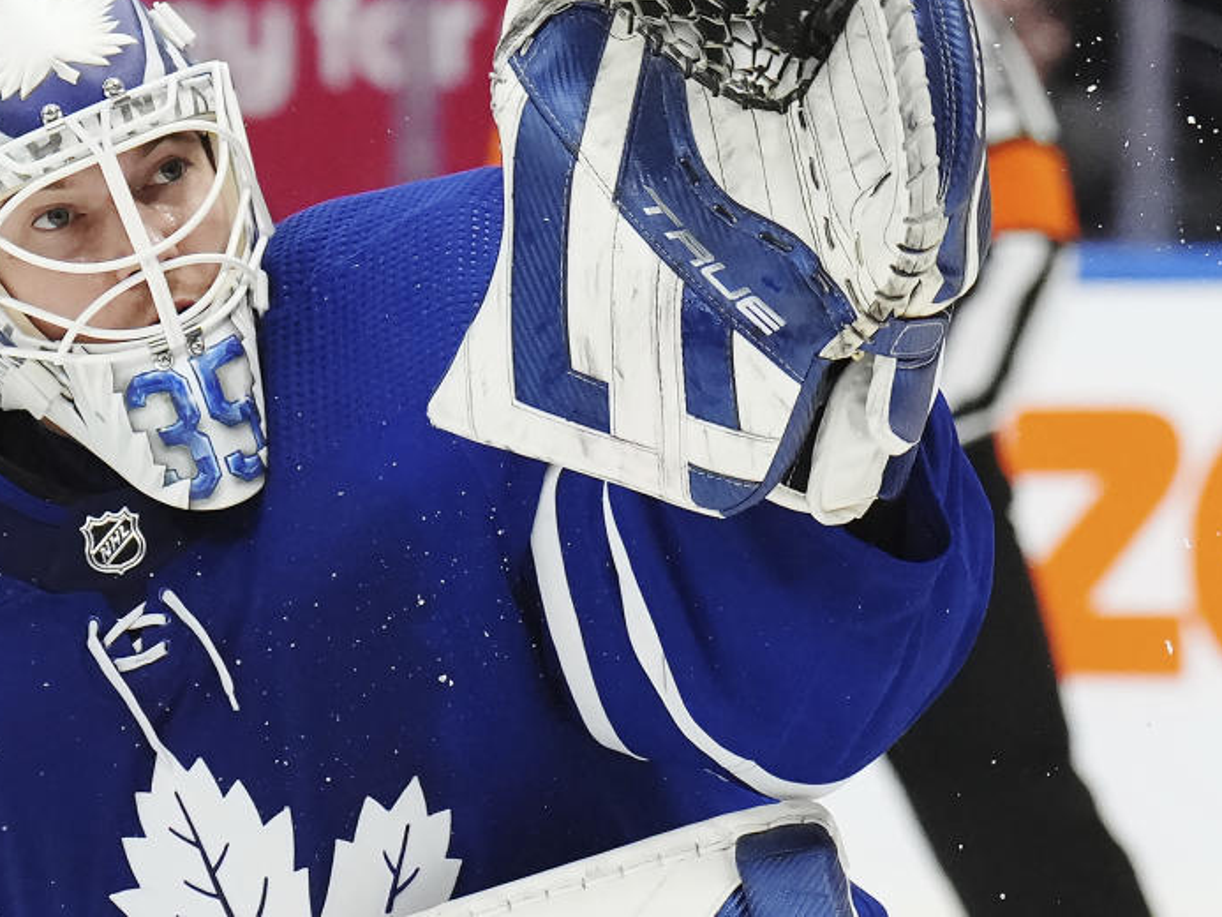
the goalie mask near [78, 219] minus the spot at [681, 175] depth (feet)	1
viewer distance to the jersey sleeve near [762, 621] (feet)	6
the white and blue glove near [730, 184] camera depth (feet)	6
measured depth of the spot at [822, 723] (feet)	6
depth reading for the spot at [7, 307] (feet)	7
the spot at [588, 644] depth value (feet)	6
